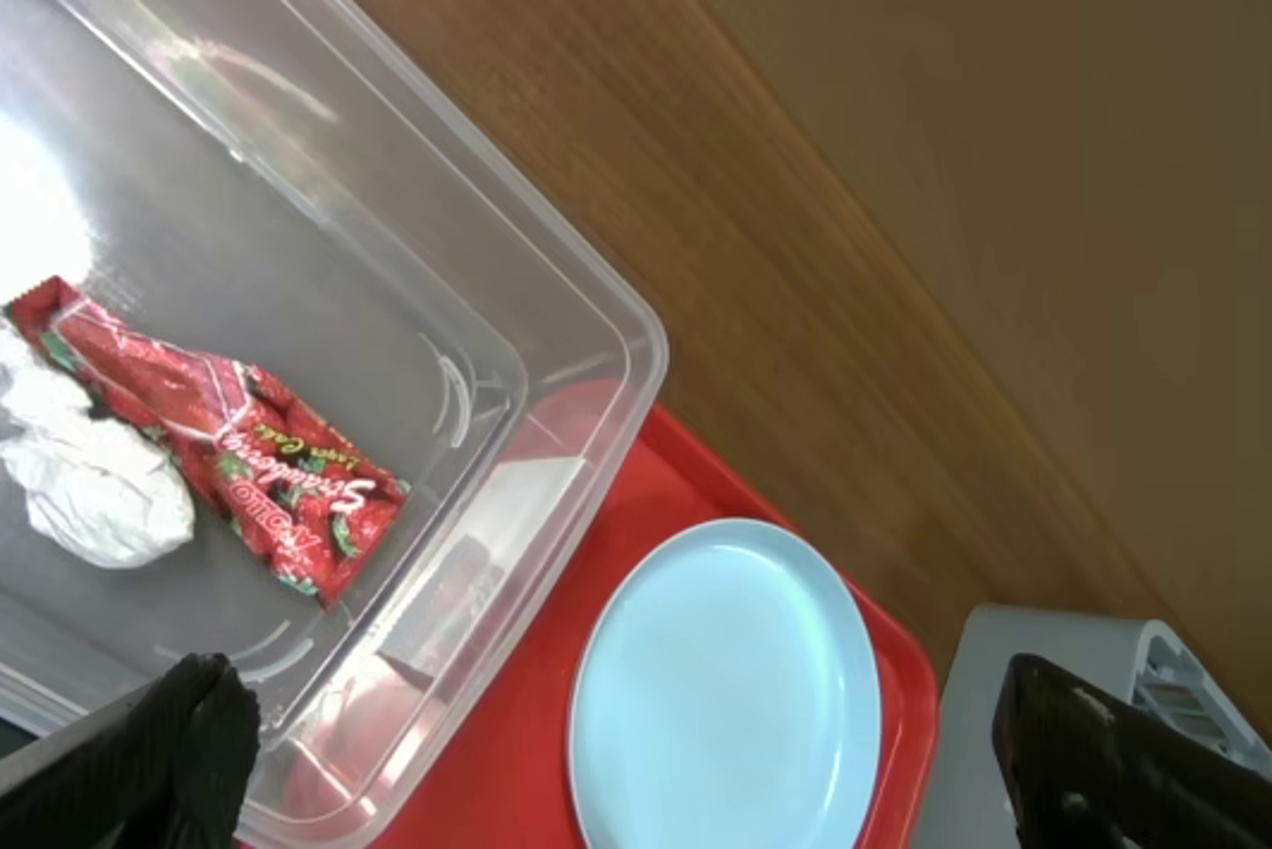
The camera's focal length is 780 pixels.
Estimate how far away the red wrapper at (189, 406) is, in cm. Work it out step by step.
Real size ≈ 13.4 cm
Endpoints: (41, 285), (369, 553)
Size in the image = √((369 − 41)² + (553 − 285)²) = 424 px
Depth = focal length × real size ÷ size in the image = 780 × 13.4 ÷ 424 = 24.7 cm
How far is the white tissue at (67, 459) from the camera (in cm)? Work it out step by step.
Real size ≈ 3.2 cm
Endpoints: (29, 508), (101, 418)
Size in the image = √((101 − 29)² + (508 − 418)²) = 115 px
Depth = focal length × real size ÷ size in the image = 780 × 3.2 ÷ 115 = 21.7 cm
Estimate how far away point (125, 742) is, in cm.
7.3
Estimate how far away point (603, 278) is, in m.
0.254
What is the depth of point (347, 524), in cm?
28.1
